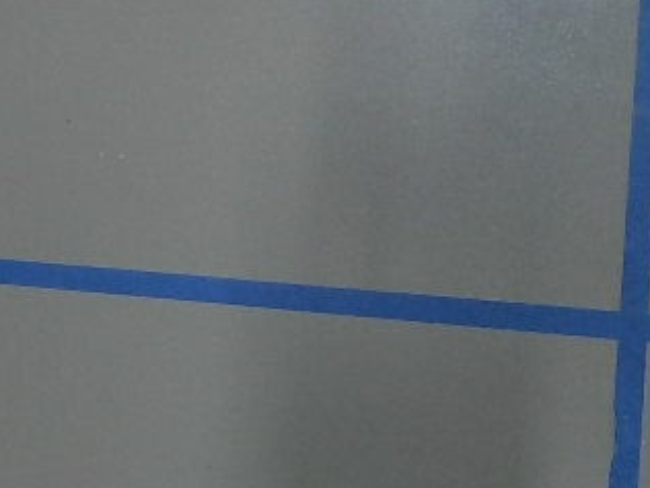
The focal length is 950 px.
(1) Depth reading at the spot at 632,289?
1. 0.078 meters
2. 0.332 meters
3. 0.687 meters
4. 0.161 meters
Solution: 2
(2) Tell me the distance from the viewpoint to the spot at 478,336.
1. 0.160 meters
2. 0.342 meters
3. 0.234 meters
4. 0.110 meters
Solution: 2
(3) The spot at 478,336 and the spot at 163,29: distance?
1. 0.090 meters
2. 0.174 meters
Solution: 2
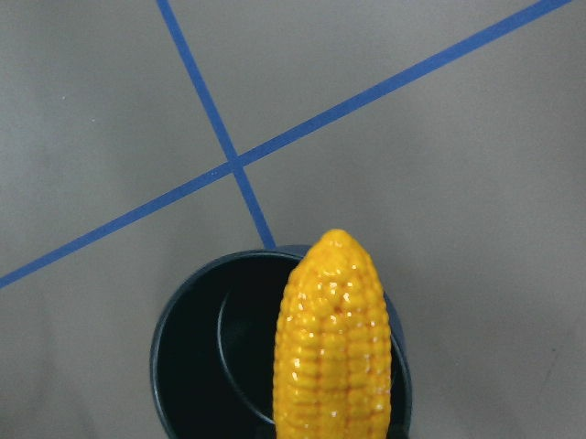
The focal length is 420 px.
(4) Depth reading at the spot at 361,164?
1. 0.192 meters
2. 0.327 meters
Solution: 2
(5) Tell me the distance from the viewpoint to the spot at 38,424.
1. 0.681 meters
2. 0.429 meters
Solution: 2
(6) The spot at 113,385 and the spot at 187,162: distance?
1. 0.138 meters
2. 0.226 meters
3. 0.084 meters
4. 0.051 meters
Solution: 2
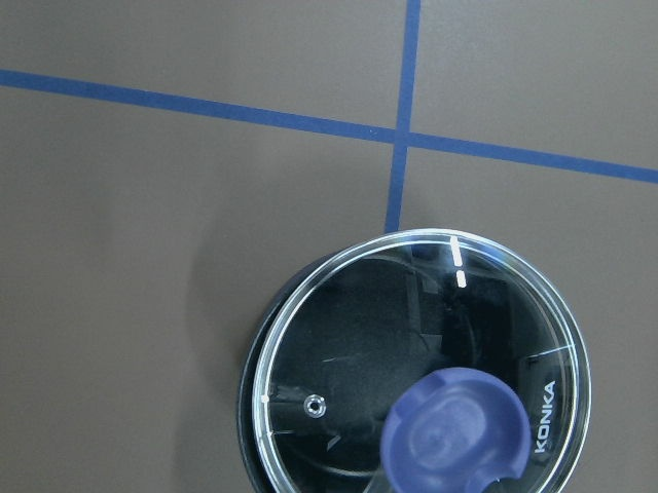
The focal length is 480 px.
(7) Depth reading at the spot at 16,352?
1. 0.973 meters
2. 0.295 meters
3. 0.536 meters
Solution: 2
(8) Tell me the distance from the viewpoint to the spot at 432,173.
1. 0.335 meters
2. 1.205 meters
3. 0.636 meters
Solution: 1
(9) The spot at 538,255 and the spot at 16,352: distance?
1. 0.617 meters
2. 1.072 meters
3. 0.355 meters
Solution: 3
